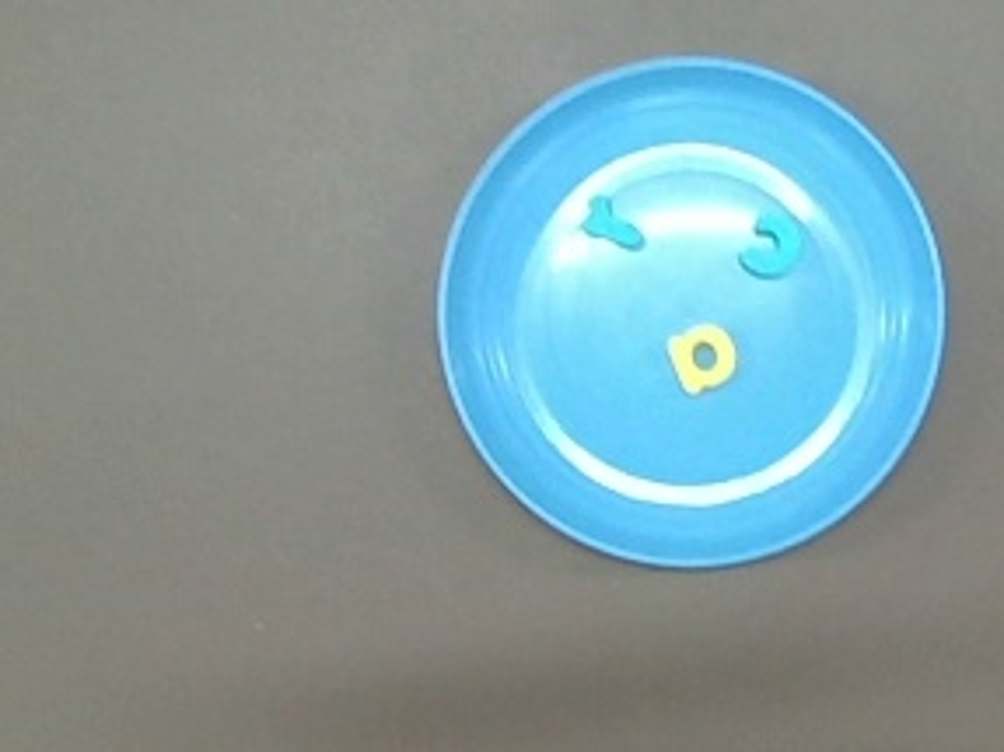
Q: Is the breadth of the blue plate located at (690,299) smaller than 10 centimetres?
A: No.
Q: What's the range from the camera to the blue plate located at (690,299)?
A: I'd say 54.9 centimetres.
